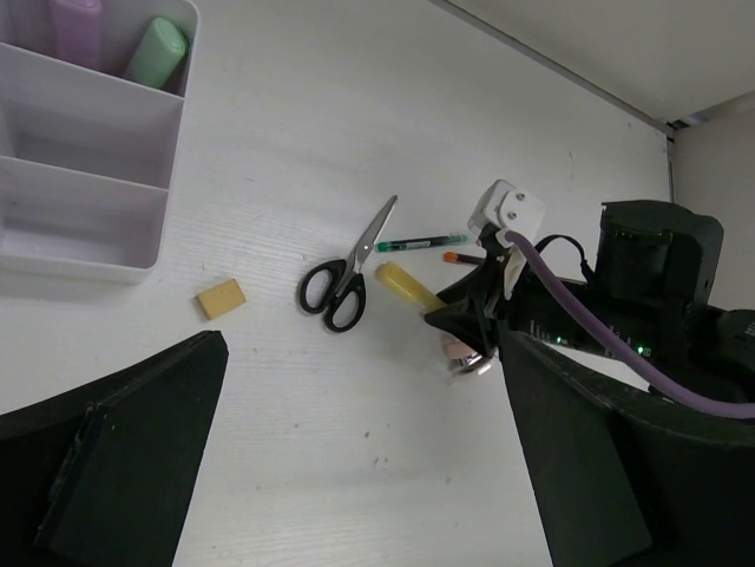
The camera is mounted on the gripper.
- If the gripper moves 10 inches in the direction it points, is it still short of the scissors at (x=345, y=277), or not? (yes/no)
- no
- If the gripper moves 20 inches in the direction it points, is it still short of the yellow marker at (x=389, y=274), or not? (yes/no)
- no
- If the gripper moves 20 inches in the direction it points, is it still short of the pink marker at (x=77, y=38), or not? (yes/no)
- no
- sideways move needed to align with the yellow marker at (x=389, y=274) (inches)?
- Approximately 0.6 inches to the right.
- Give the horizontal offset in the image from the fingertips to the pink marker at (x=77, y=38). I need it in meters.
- From here, 0.169 meters to the left.
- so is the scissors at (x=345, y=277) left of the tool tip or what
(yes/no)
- yes
